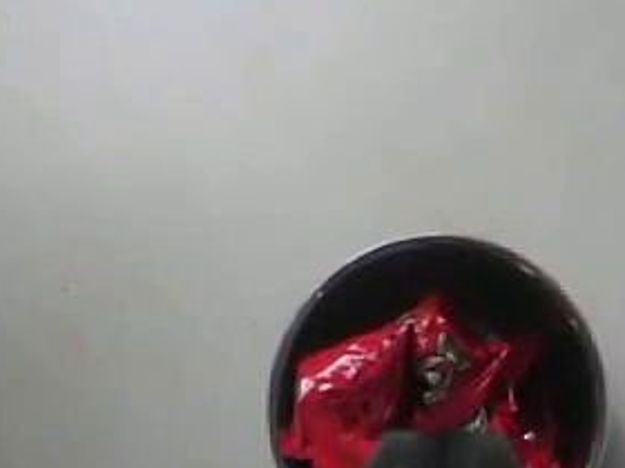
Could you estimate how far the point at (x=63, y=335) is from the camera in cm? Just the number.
31.0
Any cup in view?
yes
